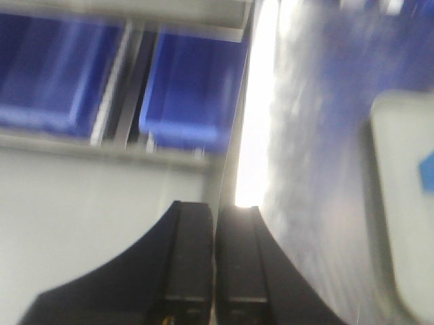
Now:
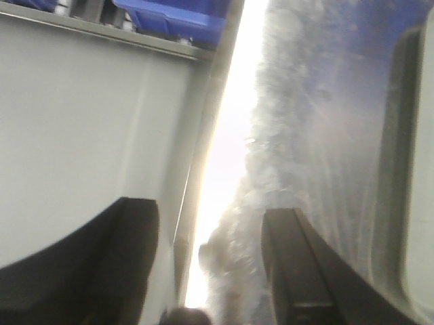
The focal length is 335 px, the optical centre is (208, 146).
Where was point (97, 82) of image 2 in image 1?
[121, 197]
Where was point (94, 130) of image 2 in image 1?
[117, 241]
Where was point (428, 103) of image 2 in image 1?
[386, 171]
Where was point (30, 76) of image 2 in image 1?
[63, 196]
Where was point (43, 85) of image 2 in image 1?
[74, 203]
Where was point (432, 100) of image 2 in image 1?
[389, 169]
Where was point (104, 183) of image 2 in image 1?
hidden
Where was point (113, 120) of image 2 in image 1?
[135, 231]
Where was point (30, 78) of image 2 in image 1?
[62, 198]
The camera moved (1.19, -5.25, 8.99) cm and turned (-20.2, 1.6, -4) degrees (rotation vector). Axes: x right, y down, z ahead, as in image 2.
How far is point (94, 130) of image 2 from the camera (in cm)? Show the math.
In image 1: (117, 241)
Lens distortion: small
Corrected for the turn = (117, 241) rotated by (20.2, -1.6, 4) degrees = (108, 114)
Disparity in y = 114 - 130 = -16 px
Pixels from centre = 114 - 146 = -32 px
Depth = (focal length * move down - pixels from centre * move ahead) / disparity = (335 * (-5.25) - (-32) * 8.99) / (-16) = (-1758.75 - (-287.68)) / (-16) = -1471.07 / (-16) = 91.9 cm
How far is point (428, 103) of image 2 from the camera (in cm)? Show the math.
In image 1: (386, 171)
Lens distortion: small
Corrected for the turn = (386, 171) rotated by (20.2, -1.6, 4) degrees = (381, 64)
Disparity in x = 381 - 428 = -47 px
Pixels from centre = 381 - 208 = 173 px
Depth = (focal length * move right - pixels from centre * move ahead) / disparity = (335 * 1.19 - 173 * 8.99) / (-47) = (398.65 - 1555.27) / (-47) = -1156.62 / (-47) = 24.6 cm
